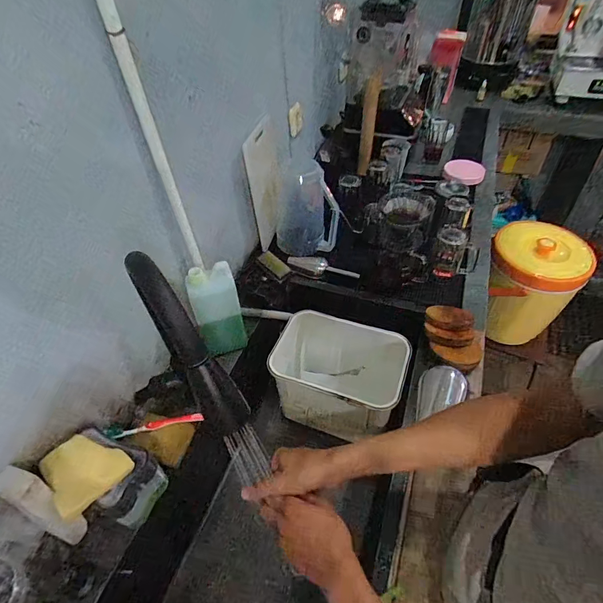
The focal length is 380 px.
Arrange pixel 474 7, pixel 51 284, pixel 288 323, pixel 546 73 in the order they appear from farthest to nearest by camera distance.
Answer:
pixel 474 7 → pixel 546 73 → pixel 288 323 → pixel 51 284

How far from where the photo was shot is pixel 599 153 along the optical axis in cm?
158.1

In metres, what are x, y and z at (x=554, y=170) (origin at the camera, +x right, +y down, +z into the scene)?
(1.155, -0.600, 1.735)

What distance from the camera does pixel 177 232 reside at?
692 millimetres

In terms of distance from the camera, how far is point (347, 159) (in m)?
1.307

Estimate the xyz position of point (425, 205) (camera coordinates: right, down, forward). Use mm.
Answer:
(266, -207, 814)

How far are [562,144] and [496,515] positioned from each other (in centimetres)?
172.8

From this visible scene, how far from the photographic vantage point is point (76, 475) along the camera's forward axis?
0.516m

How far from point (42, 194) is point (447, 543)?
2.310ft

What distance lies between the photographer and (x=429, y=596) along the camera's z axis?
505 mm

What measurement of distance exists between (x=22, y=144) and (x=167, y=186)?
0.239m

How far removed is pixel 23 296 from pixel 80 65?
291 millimetres

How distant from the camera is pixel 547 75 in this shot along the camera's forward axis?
1665 millimetres

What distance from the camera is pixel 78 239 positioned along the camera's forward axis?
51.4 centimetres

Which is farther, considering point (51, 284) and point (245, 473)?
point (245, 473)

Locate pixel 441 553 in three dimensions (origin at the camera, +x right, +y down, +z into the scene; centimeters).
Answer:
(19.7, 35.4, 53.3)

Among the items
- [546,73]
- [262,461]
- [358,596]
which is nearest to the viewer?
[358,596]

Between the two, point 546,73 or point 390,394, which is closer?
point 390,394

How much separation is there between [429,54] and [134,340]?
4.774 feet

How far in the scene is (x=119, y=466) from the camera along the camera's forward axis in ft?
1.747

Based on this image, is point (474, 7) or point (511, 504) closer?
point (511, 504)

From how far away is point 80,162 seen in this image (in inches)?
19.22

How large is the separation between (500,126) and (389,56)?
596 millimetres
